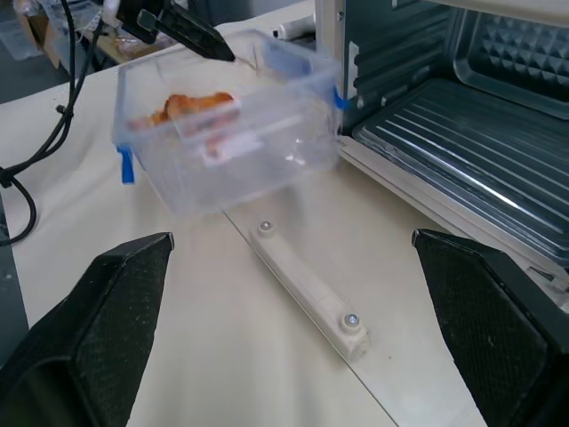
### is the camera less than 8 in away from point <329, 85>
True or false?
False

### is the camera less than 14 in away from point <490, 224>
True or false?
True

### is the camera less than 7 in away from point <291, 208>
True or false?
False

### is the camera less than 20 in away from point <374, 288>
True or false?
True

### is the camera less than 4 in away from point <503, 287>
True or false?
True

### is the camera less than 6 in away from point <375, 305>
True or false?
False

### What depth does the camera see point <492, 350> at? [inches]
2.6 in

